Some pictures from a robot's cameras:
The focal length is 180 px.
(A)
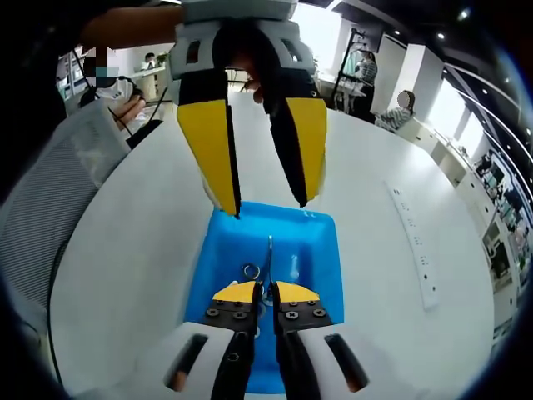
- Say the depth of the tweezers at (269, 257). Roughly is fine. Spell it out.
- Nineteen centimetres.
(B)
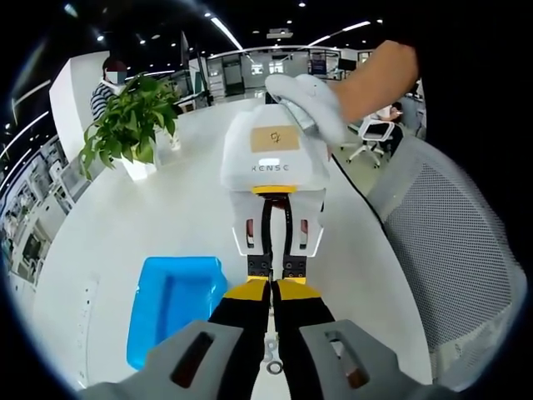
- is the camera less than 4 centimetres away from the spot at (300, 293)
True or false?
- False.
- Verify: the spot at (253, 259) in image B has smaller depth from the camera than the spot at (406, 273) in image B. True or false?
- True.
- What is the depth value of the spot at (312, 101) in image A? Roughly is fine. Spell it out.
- Seven centimetres.
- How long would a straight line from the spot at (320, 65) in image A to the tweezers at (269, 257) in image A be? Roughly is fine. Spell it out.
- Three hundred sixty-five centimetres.
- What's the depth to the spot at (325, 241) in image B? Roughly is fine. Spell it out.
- Twenty-six centimetres.
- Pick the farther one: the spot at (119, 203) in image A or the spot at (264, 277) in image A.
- The spot at (119, 203) in image A.
